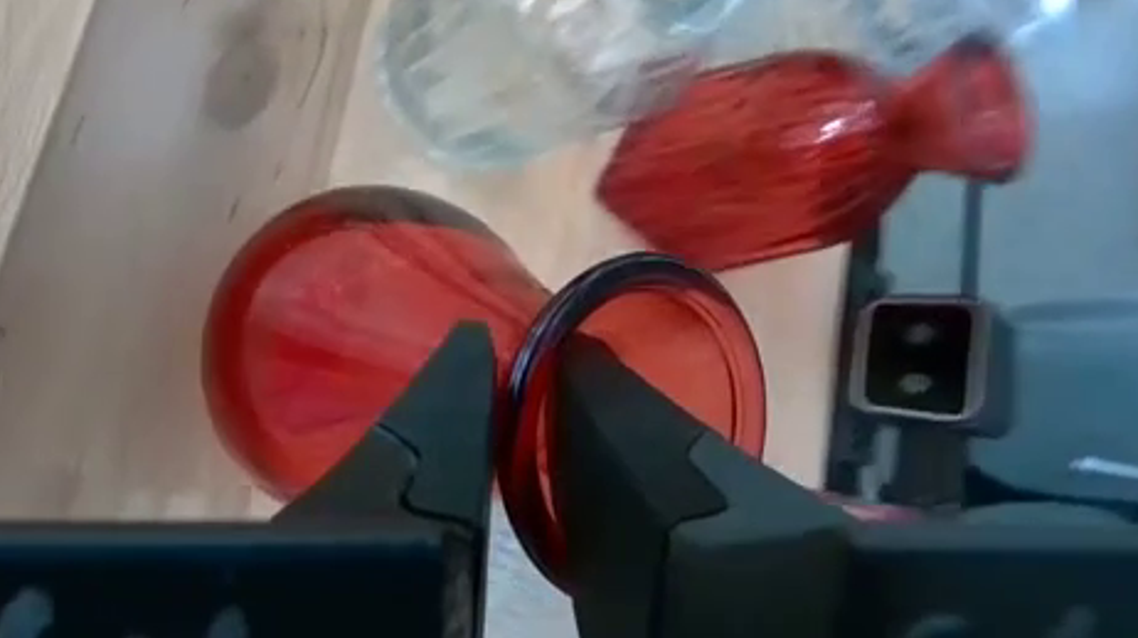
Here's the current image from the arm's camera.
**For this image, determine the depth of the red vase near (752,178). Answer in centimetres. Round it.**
Depth: 23 centimetres.

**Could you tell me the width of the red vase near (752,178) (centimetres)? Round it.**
6 centimetres wide.

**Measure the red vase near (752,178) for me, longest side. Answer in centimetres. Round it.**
That's around 12 centimetres.

